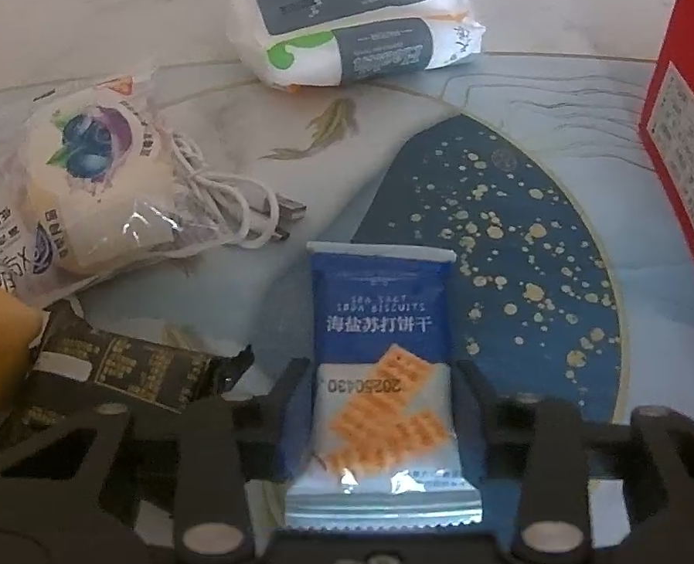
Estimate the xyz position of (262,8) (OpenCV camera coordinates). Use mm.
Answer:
(-41, -127, 245)

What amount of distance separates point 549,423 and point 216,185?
16.8cm

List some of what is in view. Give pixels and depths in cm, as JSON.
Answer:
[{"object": "blue biscuit packet", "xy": [379, 352], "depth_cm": 15.1}, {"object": "white tissue pack", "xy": [348, 5], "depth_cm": 25.1}, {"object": "blueberry bread bag", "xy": [97, 174], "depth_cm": 18.0}]

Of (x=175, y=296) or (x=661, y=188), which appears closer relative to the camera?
(x=175, y=296)

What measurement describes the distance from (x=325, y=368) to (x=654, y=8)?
35.3 centimetres

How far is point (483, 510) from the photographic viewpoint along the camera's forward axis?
136 millimetres

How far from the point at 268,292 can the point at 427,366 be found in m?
0.071

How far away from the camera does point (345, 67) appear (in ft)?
0.791

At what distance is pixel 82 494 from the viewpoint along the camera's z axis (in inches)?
2.55

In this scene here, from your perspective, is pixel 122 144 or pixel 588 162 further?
pixel 588 162

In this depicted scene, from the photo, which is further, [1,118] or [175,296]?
[1,118]

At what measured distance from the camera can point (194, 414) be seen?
0.092 meters

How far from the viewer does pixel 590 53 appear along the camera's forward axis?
28.6 cm

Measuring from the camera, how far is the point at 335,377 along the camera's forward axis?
5.81 inches

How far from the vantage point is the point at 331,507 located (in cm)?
13.2

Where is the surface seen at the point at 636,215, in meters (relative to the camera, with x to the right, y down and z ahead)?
(0.118, -0.026, 0.213)

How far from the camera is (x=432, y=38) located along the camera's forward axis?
247mm
